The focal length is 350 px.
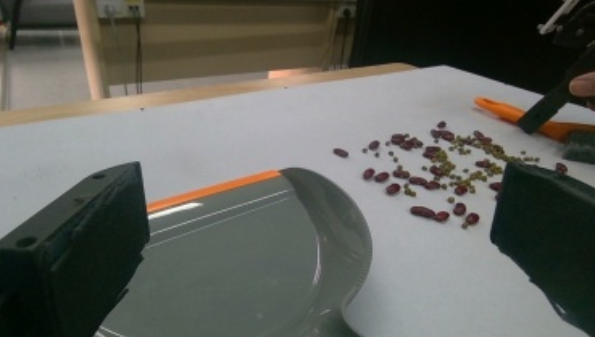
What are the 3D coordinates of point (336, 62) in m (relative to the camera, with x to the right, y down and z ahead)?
(0.211, -0.586, 1.935)

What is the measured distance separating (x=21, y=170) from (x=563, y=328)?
0.38 m

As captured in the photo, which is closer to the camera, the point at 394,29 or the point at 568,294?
the point at 568,294

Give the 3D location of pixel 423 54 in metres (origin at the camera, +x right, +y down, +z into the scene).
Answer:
(0.465, -0.425, 1.315)

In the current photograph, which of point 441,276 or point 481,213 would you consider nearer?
point 441,276

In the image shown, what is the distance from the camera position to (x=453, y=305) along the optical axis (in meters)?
0.20

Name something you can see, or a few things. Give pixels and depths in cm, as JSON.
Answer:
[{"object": "grey dustpan", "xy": [247, 271], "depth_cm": 19.9}]

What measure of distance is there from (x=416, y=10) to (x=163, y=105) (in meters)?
1.21

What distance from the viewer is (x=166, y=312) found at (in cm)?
16.9

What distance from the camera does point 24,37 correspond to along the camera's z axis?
3247 mm

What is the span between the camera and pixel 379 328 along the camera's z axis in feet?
0.58

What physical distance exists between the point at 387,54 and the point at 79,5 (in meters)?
1.29

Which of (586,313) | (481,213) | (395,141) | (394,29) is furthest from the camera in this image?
(394,29)

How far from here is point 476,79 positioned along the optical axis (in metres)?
0.65

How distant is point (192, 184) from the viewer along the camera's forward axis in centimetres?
27.1

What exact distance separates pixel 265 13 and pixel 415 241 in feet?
5.32

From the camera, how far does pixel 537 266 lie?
82 mm

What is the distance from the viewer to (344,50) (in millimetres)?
1919
